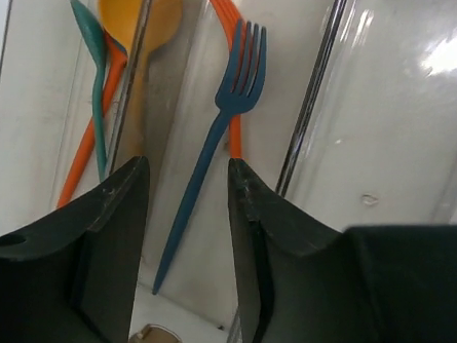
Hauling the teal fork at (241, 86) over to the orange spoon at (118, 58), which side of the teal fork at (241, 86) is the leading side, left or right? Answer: left
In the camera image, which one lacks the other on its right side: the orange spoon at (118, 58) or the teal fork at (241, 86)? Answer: the teal fork
